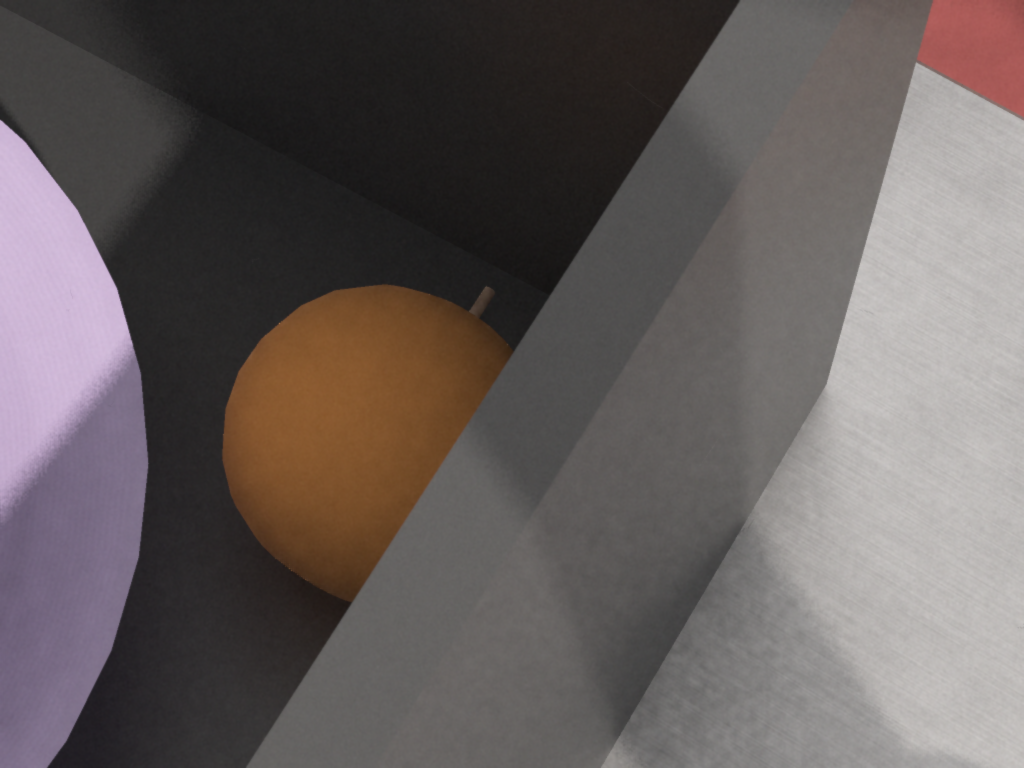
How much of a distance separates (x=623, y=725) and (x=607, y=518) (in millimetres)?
163

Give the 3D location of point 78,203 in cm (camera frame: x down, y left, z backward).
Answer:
(-4.1, 9.8, -60.0)

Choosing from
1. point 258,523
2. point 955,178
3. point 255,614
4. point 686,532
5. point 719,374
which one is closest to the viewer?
point 719,374

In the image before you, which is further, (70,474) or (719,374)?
(70,474)

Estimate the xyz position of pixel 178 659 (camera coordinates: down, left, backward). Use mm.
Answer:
(58, 70, -556)

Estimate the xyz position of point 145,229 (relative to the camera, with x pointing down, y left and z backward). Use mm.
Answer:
(-35, 83, -597)

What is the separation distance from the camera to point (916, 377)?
1.924 feet

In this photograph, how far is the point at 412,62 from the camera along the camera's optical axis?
1.744 ft

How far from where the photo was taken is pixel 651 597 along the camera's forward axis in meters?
0.489

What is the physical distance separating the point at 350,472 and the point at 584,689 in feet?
0.230

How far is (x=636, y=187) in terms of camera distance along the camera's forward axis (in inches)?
14.04

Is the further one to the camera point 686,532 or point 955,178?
point 955,178

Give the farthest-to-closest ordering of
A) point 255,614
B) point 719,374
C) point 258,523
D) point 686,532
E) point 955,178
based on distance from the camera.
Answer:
point 955,178
point 255,614
point 258,523
point 686,532
point 719,374

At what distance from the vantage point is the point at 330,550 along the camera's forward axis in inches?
20.32

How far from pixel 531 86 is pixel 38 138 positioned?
146 mm

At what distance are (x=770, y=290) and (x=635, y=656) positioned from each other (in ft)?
0.341

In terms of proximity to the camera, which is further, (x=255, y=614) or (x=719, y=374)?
(x=255, y=614)

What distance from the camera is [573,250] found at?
56.5cm

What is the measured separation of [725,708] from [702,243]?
22.0 centimetres

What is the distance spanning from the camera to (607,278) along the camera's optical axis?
0.351 m

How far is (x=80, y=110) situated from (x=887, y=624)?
217 mm

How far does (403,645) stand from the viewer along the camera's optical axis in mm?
330

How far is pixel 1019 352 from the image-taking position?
589 millimetres
